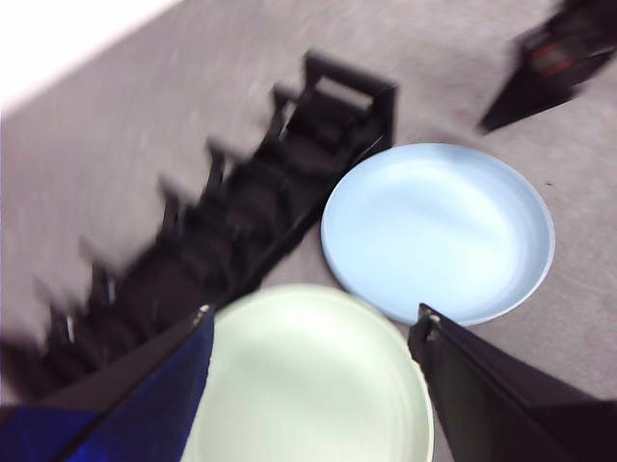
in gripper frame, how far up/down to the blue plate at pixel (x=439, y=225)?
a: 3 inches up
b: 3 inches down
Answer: b: 3 inches down
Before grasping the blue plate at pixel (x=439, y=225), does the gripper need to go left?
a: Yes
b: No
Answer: b: No
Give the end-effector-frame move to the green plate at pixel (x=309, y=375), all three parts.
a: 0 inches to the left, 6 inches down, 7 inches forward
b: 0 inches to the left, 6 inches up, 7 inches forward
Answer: a: 0 inches to the left, 6 inches down, 7 inches forward
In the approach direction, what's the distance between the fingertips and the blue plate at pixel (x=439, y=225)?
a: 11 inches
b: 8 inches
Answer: a: 11 inches
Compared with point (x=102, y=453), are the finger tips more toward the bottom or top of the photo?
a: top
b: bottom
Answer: a: top
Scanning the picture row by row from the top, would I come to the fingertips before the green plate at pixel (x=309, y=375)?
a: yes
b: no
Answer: a: yes
